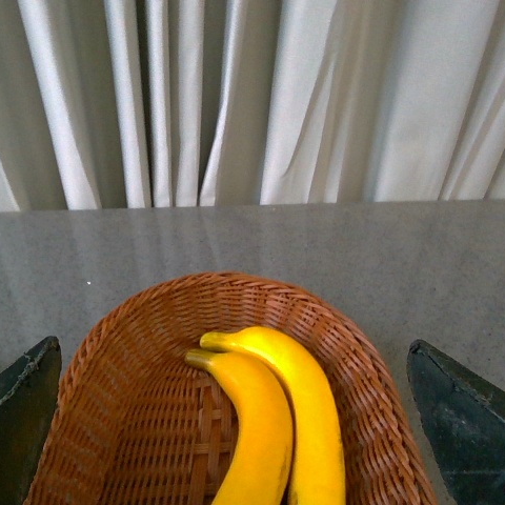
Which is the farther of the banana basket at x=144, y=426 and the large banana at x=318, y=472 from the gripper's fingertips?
banana basket

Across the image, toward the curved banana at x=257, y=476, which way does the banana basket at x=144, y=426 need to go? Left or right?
right

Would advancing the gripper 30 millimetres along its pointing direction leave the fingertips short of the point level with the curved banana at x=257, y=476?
Yes.

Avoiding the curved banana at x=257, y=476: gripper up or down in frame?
up

